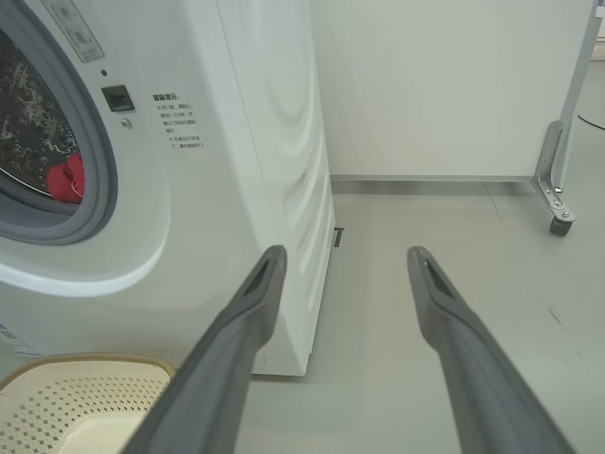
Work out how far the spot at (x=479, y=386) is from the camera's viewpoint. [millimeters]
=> Estimated at 57 mm.
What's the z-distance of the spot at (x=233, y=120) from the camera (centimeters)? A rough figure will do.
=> 27 cm.
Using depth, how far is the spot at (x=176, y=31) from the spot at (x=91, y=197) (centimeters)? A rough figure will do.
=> Around 21 cm, point to point.
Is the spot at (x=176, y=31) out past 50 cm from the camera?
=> No
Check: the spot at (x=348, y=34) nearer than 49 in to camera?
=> Yes
